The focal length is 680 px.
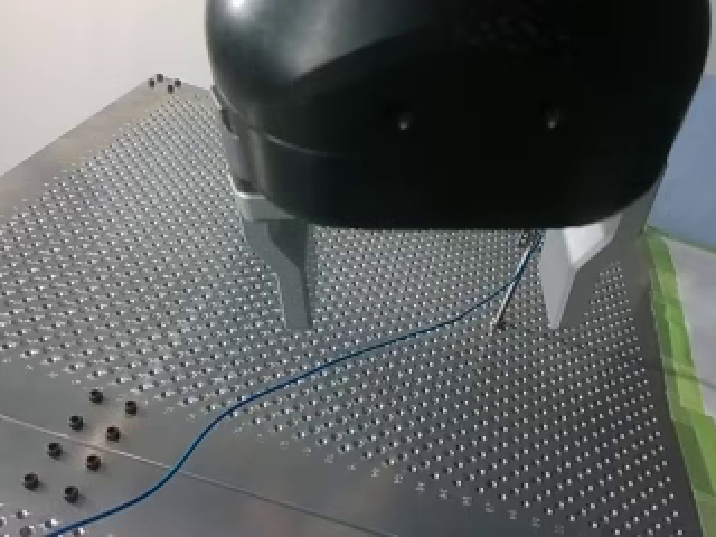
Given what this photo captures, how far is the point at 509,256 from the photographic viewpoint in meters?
0.908

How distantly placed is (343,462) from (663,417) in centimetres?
36.0

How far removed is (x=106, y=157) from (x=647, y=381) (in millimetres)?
706

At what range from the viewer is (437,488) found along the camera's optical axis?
56.0cm

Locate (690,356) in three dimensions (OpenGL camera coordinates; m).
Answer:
(0.400, -0.106, -0.806)

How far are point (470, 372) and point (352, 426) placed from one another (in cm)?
15.8

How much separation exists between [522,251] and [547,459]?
37.4 centimetres

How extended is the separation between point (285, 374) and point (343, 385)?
5.5 cm

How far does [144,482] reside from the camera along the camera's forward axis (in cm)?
50.7

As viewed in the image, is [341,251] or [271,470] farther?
[341,251]

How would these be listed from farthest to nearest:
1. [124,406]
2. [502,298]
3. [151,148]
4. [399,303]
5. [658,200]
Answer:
[658,200] > [151,148] > [502,298] > [399,303] > [124,406]

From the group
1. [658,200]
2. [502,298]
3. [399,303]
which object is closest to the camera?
[399,303]

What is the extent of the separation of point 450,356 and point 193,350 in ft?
0.855

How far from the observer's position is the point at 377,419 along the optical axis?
610 mm

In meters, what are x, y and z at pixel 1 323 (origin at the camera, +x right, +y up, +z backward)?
(-0.312, -0.048, -0.606)

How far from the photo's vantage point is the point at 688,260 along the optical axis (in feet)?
3.361

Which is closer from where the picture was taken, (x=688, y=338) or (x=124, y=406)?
(x=124, y=406)

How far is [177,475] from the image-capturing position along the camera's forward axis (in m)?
0.517

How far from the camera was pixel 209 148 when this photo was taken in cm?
96.6

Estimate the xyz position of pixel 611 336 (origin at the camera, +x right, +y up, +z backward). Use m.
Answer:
(0.304, -0.082, -0.804)

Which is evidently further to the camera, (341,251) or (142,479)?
(341,251)

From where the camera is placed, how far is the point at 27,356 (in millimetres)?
581

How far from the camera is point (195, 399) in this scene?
584mm
